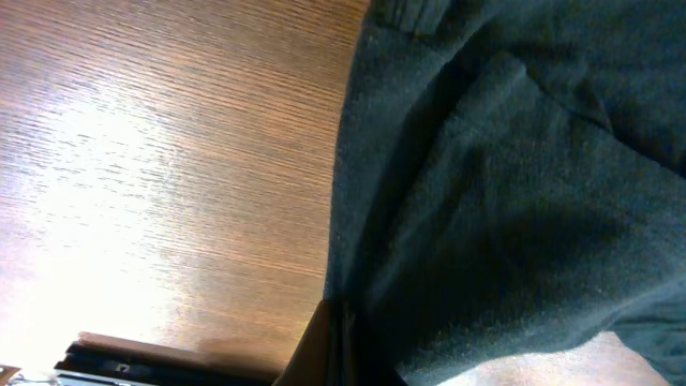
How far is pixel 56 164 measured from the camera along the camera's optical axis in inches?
7.12

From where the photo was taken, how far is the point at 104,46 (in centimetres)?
14.6

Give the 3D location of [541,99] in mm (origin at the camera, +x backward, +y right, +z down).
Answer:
(-147, 84, -40)

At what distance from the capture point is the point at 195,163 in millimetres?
177

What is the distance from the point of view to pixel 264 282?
227 mm

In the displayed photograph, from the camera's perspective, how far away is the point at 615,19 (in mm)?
128

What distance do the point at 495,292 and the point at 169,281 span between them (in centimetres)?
20.3

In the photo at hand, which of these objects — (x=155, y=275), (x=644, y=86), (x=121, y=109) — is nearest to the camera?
(x=644, y=86)

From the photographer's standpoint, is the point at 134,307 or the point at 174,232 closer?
the point at 174,232

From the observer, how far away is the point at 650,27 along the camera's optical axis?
0.425 ft

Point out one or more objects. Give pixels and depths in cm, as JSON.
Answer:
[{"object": "cloth", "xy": [515, 193], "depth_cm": 17.0}]

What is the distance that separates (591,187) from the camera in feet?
0.546

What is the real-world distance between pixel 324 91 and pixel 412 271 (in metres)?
0.100

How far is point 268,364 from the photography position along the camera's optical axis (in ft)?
0.937

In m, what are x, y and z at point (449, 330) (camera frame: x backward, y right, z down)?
(-0.190, 0.058, 0.075)

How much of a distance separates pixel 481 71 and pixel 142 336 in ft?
0.981

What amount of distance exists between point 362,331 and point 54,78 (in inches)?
6.97

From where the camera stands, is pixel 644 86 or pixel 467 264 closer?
pixel 644 86
